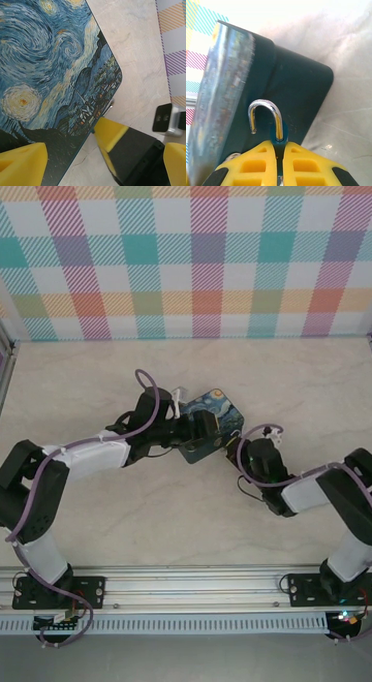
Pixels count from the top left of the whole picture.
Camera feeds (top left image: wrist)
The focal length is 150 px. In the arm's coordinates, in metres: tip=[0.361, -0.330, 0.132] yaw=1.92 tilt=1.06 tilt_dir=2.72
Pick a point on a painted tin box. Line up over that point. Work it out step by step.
Painted tin box: at (40, 65)
Spot straight below the gripper: (65, 146)
Offset right in the picture ≈ -0.027 m
Offset up in the picture ≈ 0.057 m
Picture right, in the arm's axes = (cos(yaw), sin(yaw)) = (cos(1.92), sin(1.92)) = (-0.342, 0.940)
Picture up, in the arm's axes = (-sin(yaw), cos(yaw)) = (-0.940, -0.342)
Move = offset right × picture right + offset up × picture up = -0.027 × (-0.342, 0.940) + 0.057 × (-0.940, -0.342) = (-0.044, -0.045) m
Target = tip + move = (0.361, -0.330) + (-0.044, -0.045) = (0.317, -0.375) m
Length of the move = √((-0.044)² + (-0.045)²) = 0.063 m
Already lined up (within 0.02 m)? 0.063 ≥ 0.02, so no
